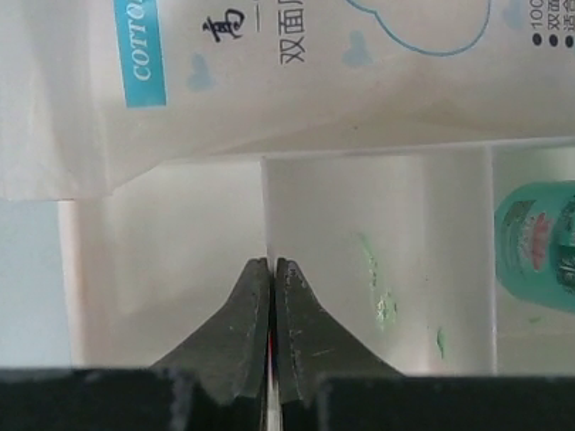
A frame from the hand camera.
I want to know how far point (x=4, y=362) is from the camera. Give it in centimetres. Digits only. 39.0
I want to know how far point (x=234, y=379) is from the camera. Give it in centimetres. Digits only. 7.1
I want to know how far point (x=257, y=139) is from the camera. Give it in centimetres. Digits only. 14.7
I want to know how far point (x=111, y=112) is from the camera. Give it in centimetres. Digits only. 14.0
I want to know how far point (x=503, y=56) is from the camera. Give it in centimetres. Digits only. 14.7
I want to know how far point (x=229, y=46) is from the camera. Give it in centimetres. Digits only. 13.8
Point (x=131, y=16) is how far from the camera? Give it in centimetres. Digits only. 13.3
